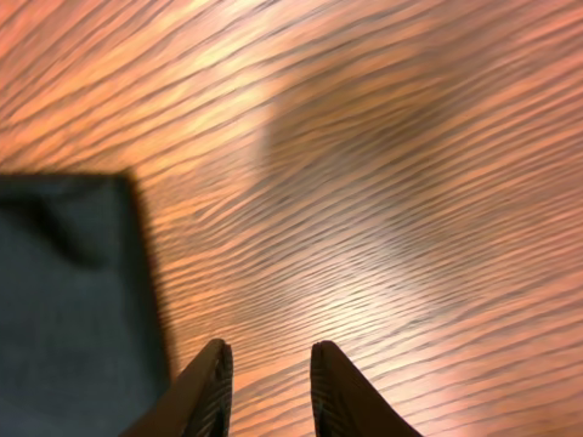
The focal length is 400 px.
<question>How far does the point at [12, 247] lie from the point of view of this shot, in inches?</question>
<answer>Somewhere near 7.3 inches.</answer>
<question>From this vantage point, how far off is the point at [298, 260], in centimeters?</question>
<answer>The camera is 17.9 centimeters from the point at [298, 260].</answer>
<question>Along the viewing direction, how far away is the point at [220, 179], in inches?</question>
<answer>About 6.5 inches.</answer>
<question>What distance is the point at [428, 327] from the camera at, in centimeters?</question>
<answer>18.8 centimeters, roughly.</answer>
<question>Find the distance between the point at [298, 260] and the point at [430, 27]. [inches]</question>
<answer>About 4.1 inches apart.</answer>
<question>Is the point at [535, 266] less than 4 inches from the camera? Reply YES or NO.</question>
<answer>NO</answer>
